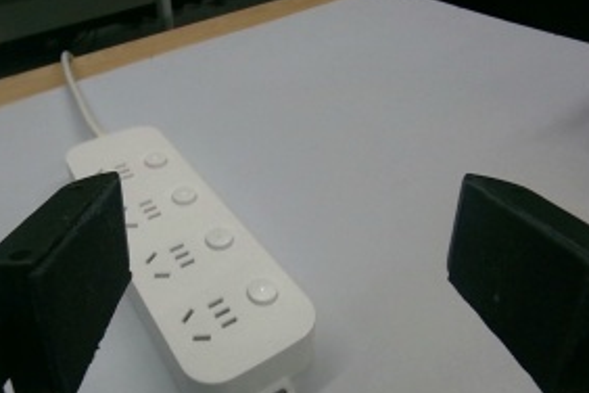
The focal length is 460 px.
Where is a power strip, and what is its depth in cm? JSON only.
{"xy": [224, 308], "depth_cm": 21.2}
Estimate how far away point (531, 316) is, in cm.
8.1
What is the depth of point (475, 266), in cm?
9.6
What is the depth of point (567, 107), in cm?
40.8
